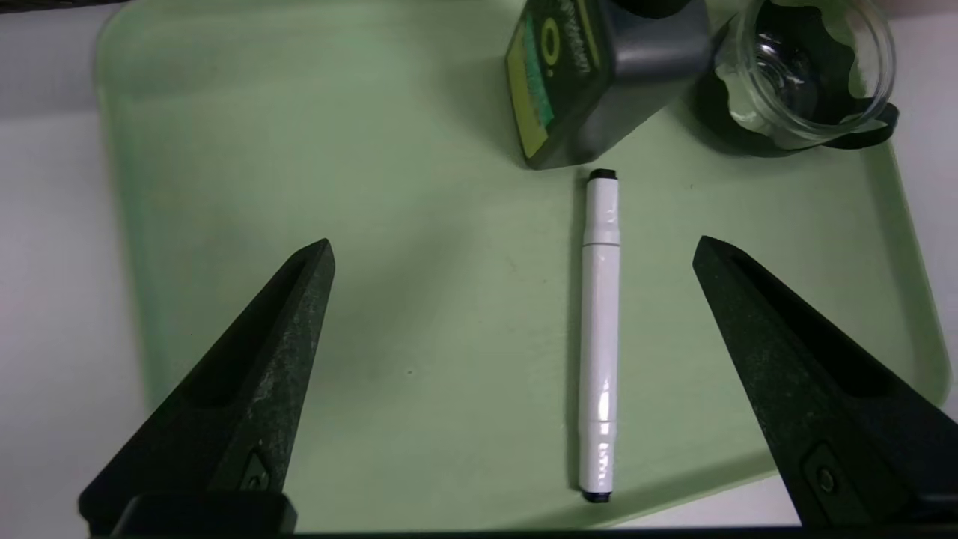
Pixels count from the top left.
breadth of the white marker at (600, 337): 1.7 cm
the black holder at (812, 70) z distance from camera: 24.3 cm
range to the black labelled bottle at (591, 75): 15.3 cm
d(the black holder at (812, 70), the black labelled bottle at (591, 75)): 16.7 cm
